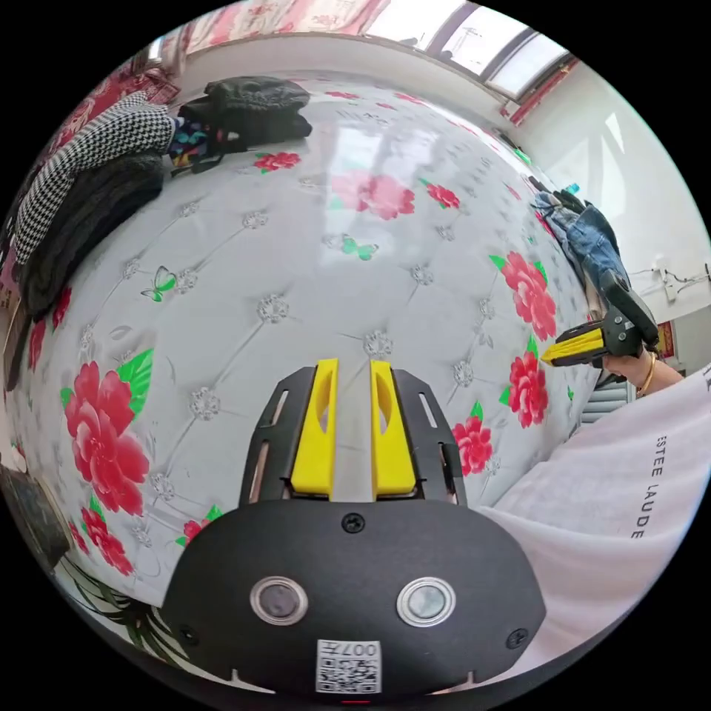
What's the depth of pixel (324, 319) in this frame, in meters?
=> It's about 0.195 m away.
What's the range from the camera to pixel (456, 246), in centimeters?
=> Maybe 26.3 cm.
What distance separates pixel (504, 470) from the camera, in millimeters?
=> Estimated at 215 mm.
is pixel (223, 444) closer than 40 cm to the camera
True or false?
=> true
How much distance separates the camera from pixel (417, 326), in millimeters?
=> Close to 218 mm.
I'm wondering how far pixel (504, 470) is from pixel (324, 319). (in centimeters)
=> Looks like 29.8 cm.
